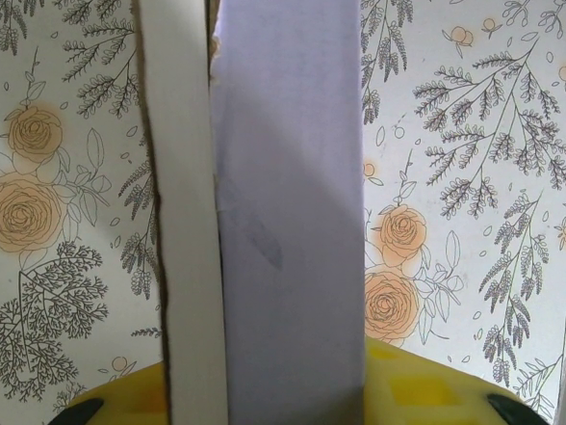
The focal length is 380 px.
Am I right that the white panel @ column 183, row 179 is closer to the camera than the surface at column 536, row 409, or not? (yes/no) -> yes
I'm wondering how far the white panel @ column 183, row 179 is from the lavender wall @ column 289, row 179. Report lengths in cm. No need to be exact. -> 2 centimeters
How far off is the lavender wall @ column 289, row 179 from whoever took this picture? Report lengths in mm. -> 64 millimeters
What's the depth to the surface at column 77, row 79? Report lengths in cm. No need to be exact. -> 20 centimeters
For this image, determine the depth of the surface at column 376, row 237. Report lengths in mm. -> 204 millimeters
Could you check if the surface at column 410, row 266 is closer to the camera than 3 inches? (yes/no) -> no
